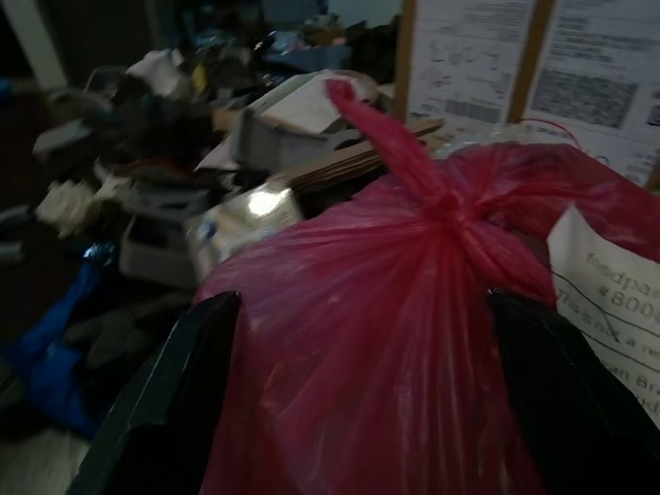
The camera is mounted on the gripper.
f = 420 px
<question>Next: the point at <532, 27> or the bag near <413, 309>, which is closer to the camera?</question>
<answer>the bag near <413, 309></answer>
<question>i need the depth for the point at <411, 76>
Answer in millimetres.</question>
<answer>Approximately 384mm.</answer>
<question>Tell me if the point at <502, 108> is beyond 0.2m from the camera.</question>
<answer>yes</answer>
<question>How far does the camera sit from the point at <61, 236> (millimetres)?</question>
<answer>340mm, roughly.</answer>
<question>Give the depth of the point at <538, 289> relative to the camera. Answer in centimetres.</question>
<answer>It's 10.6cm away.</answer>
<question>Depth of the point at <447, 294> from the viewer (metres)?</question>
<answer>Somewhere near 0.110m.</answer>
